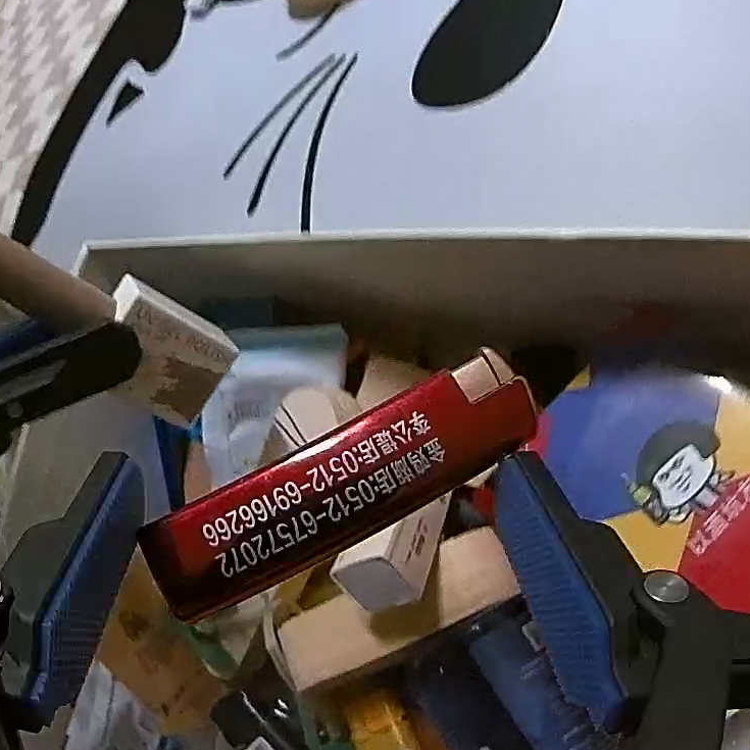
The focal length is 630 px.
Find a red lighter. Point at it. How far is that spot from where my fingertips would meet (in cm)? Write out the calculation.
Where the fingertips would meet: at (328, 474), depth ≈ 12.9 cm
Red lighter: at (250, 535), depth ≈ 10.7 cm
Forward = object depth − fingertip depth = 10.7 − 12.9 = -2.2 cm
Right of the fingertips ≈ -1.4 cm
Down from the fingertips ≈ 0.6 cm
Total distance = √(forward² + right² + down²) = √((-2.2)² + (-1.4)² + 0.6²) = 2.7 cm
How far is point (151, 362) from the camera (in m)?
0.176
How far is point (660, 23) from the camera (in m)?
0.188
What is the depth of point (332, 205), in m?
0.252
